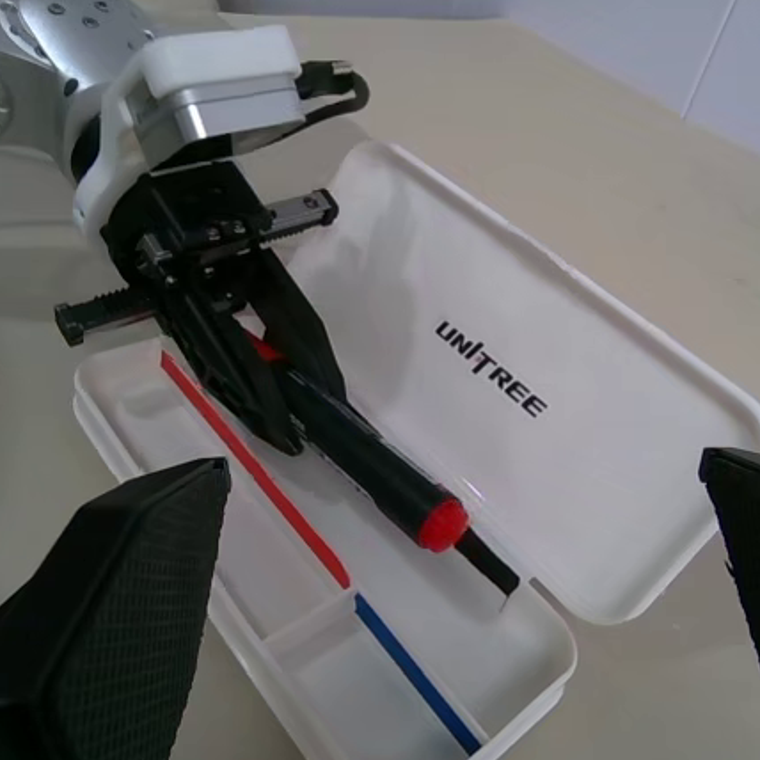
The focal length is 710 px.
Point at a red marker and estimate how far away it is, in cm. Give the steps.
Location: (366, 460)
Edge pixels: (275, 376), (459, 541)
Apparent span = sqrt((459 - 275)^2 + (541 - 376)^2) = 247 px
Actual span: about 9.0 cm
Distance = focal length * actual span / apparent span = 710 * 9.0 / 247 = 25.9 cm
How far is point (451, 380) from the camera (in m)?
0.28
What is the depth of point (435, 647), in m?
0.24
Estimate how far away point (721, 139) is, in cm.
72.9
